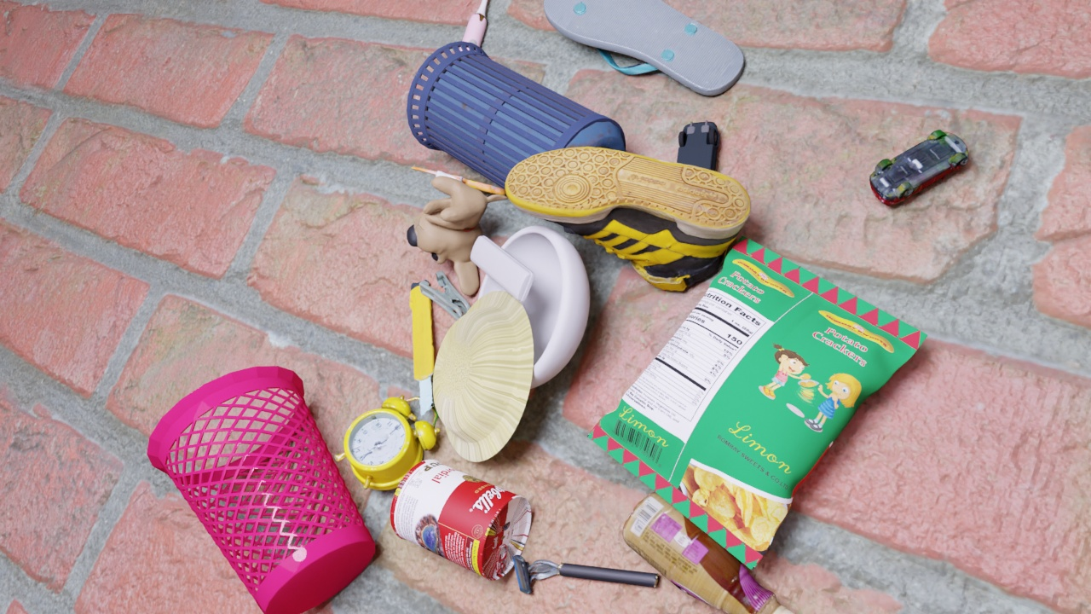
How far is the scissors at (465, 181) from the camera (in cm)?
96.1
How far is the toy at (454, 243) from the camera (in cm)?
92.0
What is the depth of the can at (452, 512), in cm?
79.6
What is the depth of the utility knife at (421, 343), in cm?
92.5
